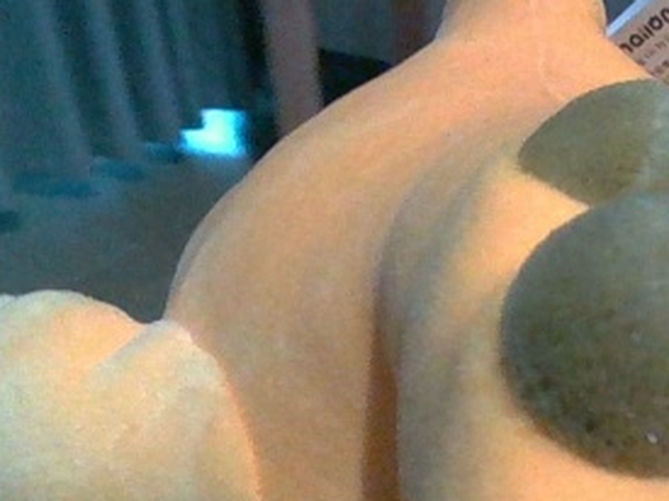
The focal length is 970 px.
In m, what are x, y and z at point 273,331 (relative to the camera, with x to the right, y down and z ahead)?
(-0.008, 0.011, 0.131)

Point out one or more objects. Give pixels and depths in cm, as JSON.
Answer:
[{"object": "orange-yellow plush animal", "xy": [504, 441], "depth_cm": 6.5}]

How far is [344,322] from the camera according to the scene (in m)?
0.12

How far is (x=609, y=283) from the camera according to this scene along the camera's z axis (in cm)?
6.1

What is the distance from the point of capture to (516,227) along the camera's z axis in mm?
75

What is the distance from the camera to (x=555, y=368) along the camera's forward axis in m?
0.06

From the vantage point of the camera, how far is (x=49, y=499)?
13.4 centimetres

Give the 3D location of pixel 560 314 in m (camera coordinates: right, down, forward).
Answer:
(0.015, 0.004, 0.062)

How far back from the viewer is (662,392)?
0.185ft

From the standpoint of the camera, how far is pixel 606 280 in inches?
2.39

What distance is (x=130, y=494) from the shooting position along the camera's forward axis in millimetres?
131
